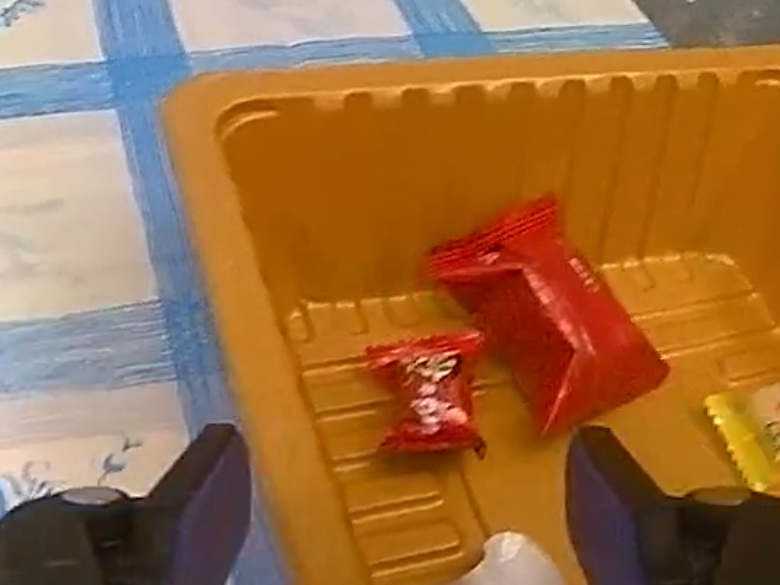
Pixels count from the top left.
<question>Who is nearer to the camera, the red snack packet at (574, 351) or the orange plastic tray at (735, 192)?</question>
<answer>red snack packet</answer>
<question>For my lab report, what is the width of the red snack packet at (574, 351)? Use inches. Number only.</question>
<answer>1.3</answer>
